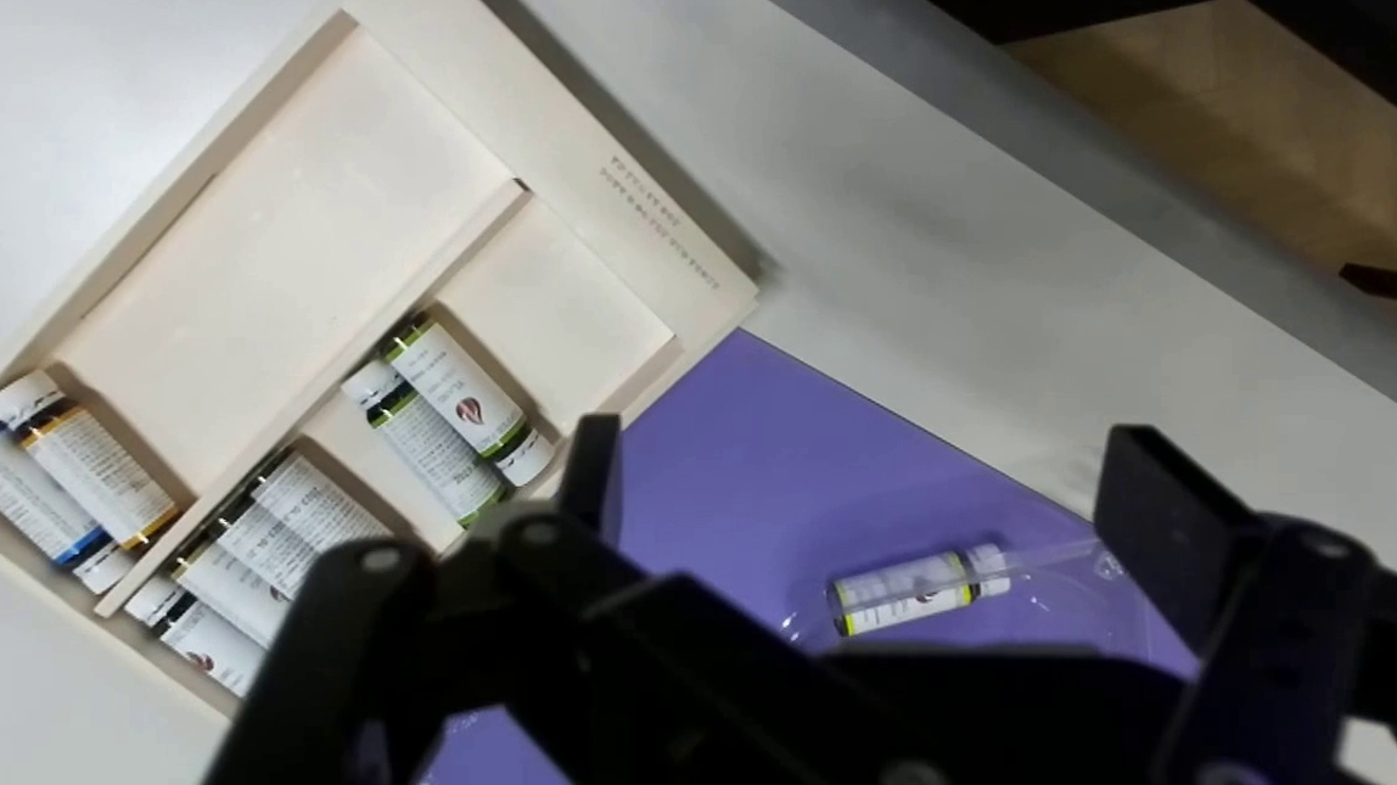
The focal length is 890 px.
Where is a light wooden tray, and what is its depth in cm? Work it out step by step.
Pixel: (404, 180)
Endpoints: (74, 619), (584, 108)
Size in pixels = √((584 - 74)² + (619 - 108)²) = 722 px
True size ≈ 28.3 cm
Depth = focal length · true size / size in pixels = 890 · 28.3 / 722 = 34.9 cm
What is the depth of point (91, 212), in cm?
33.9
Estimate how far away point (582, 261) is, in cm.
35.8
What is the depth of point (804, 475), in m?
0.396
